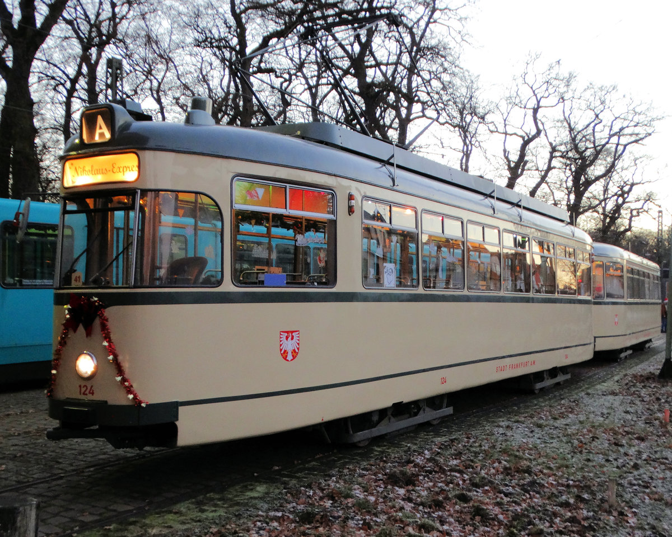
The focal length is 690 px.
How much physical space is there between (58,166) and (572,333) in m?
14.9

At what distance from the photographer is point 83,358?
540 cm

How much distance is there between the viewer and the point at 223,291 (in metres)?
5.65

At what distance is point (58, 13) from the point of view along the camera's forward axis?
17297mm

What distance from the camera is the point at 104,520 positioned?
4.97 metres

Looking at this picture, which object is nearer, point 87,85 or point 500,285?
point 500,285

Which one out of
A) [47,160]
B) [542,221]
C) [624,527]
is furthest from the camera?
[47,160]

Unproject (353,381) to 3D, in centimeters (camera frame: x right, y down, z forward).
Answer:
(17, 111, 675)

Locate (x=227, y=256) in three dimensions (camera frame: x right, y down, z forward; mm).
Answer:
(-898, -99, 5691)

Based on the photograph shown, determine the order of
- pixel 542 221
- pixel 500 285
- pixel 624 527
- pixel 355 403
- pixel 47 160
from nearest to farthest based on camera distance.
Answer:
pixel 624 527 → pixel 355 403 → pixel 500 285 → pixel 542 221 → pixel 47 160

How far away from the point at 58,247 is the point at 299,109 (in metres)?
18.8

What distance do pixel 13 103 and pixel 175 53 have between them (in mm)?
6941

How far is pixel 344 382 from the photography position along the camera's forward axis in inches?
261

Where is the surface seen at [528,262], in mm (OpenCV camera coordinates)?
(3109, -95, 11125)

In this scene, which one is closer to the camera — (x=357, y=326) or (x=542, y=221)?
(x=357, y=326)

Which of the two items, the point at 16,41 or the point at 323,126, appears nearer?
the point at 323,126

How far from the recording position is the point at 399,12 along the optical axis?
19609mm

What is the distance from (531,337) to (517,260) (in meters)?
1.27

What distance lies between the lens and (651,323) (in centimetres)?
2373

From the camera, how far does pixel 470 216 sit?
30.6 ft

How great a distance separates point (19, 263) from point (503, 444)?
330 inches

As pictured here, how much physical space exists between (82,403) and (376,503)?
7.99 ft

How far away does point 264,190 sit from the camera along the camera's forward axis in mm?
6012
